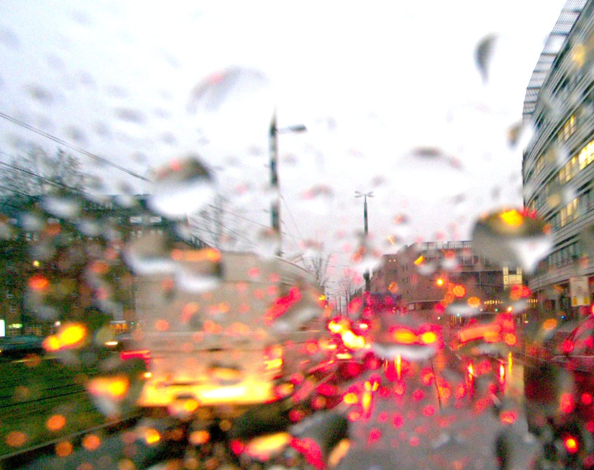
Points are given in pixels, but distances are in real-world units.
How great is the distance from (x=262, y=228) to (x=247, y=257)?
1.40 feet

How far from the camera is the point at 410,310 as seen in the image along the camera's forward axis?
28.6m

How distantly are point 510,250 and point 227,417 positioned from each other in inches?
2041

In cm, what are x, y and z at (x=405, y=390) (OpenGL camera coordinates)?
(648, -935, -2742)

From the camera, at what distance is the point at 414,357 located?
2793cm

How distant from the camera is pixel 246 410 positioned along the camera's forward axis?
20.3ft

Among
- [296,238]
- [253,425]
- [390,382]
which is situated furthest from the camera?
[390,382]

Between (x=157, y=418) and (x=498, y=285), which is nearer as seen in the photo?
(x=157, y=418)

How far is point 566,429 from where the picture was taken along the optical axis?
5.19m

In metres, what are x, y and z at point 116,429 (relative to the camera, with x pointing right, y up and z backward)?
(-2.20, -2.45, -6.43)

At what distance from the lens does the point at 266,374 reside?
626 centimetres

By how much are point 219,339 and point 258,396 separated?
2.90 feet

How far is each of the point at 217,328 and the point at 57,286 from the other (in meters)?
54.4

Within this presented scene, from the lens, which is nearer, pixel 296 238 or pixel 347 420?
pixel 296 238

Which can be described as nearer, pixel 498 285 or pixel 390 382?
pixel 390 382

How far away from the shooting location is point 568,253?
2777 centimetres

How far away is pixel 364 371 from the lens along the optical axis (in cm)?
1368

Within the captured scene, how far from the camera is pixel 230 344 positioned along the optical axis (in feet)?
21.0

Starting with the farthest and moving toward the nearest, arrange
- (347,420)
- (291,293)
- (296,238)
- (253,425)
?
1. (347,420)
2. (291,293)
3. (296,238)
4. (253,425)

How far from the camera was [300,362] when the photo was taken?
676 cm

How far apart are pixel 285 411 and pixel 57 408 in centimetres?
573

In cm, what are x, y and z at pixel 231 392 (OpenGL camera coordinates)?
(-82, -201, -627)

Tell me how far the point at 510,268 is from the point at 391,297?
29.2 m
